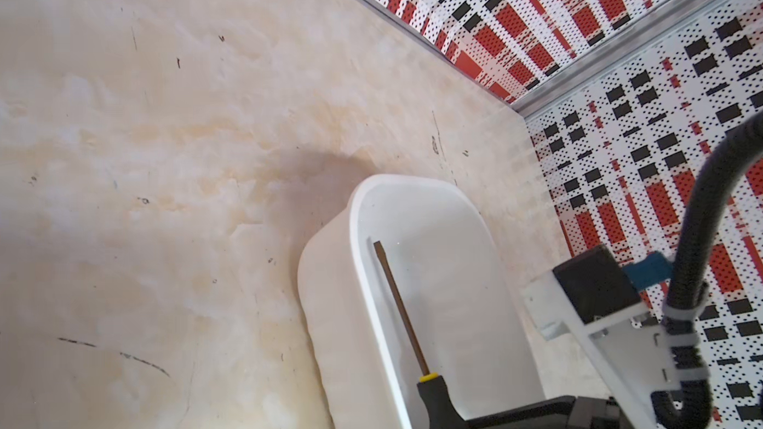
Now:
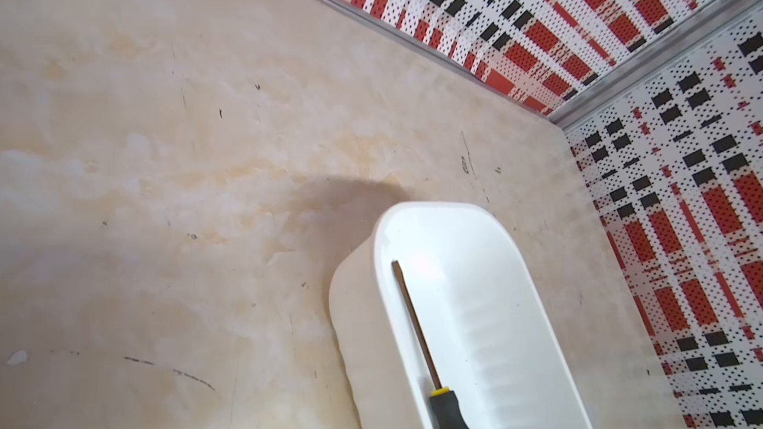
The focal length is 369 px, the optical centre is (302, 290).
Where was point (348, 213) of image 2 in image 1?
[318, 186]
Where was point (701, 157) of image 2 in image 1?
[646, 153]
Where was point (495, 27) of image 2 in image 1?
[468, 7]
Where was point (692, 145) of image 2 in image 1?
[639, 141]
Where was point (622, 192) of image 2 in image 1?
[575, 183]
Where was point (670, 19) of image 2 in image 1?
[627, 16]
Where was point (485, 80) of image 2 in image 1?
[454, 61]
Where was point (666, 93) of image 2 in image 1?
[619, 89]
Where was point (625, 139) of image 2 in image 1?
[580, 132]
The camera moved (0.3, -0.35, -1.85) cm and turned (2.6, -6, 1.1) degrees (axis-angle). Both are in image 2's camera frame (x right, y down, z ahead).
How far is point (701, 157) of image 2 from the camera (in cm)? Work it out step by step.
Match in image 1: (646, 153)
Lens distortion: small, but non-square pixels can throw off triangulation
Estimated depth ≈ 56.9 cm
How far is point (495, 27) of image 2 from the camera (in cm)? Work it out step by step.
Match in image 1: (468, 7)
Lens distortion: small, but non-square pixels can throw off triangulation
Estimated depth ≈ 51.1 cm
